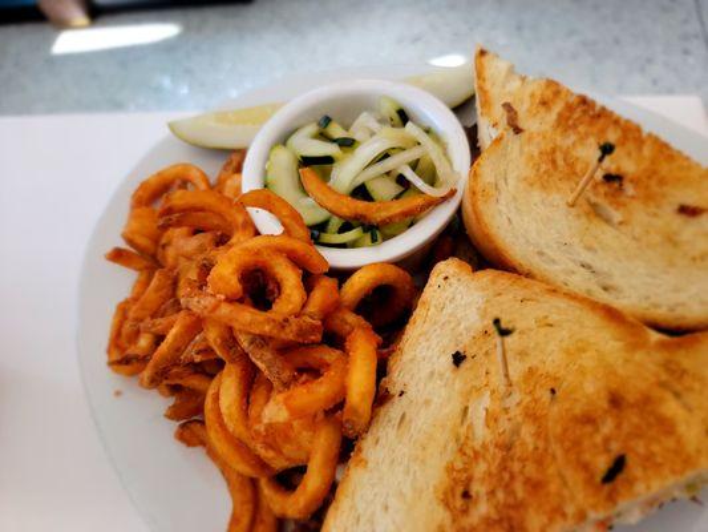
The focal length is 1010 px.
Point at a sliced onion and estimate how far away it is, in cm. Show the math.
Pixel: (359, 162)
Opposite edges: (331, 186), (391, 138)
Size in pixels = √((391 - 331)² + (186 - 138)²) = 77 px
True size ≈ 3.0 cm
Depth = focal length · true size / size in pixels = 1010 · 3.0 / 77 = 39.4 cm
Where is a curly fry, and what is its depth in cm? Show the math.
Pixel: (367, 206)
Opposite edges: (307, 192), (453, 194)
Size in pixels = √((453 - 307)² + (194 - 192)²) = 146 px
True size ≈ 5.5 cm
Depth = focal length · true size / size in pixels = 1010 · 5.5 / 146 = 38.0 cm
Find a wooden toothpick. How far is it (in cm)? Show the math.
Pixel: (502, 350)
Opposite edges: (498, 318), (506, 386)
Size in pixels = √((506 - 498)² + (386 - 318)²) = 68 px
True size ≈ 2.3 cm
Depth = focal length · true size / size in pixels = 1010 · 2.3 / 68 = 34.2 cm
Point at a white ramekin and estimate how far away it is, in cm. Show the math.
Pixel: (346, 112)
Opposite edges: (258, 133), (462, 181)
Size in pixels = √((462 - 258)² + (181 - 133)²) = 210 px
True size ≈ 8.7 cm
Depth = focal length · true size / size in pixels = 1010 · 8.7 / 210 = 41.8 cm
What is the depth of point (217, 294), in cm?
35.6
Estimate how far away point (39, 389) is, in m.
0.44
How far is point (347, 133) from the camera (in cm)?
42.2
